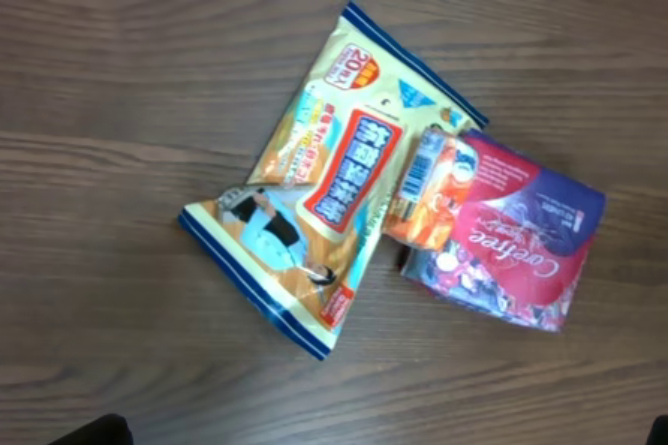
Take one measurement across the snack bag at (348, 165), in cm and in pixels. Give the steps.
Actual span ≈ 21.6 cm
Opposite edges: (246, 294), (426, 68)
Apparent span = √((426 - 246)² + (294 - 68)²) = 289 px
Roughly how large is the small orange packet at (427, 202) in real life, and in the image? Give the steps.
Actual span ≈ 7.4 cm
Opposite edges: (410, 244), (455, 136)
Apparent span = √((455 - 410)² + (244 - 136)²) = 117 px
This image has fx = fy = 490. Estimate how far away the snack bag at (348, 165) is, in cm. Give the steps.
Depth = focal length × actual span / apparent span = 490 × 21.6 / 289 = 36.6 cm
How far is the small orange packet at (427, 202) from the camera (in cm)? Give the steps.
Depth = focal length × actual span / apparent span = 490 × 7.4 / 117 = 31.0 cm
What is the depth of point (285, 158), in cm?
35.3
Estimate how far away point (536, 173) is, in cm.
36.3
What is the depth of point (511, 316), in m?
0.370
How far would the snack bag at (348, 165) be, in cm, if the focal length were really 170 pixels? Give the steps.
Depth = focal length × actual span / apparent span = 170 × 21.6 / 289 = 12.7 cm
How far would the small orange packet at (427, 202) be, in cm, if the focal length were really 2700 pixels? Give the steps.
Depth = focal length × actual span / apparent span = 2700 × 7.4 / 117 = 170.8 cm
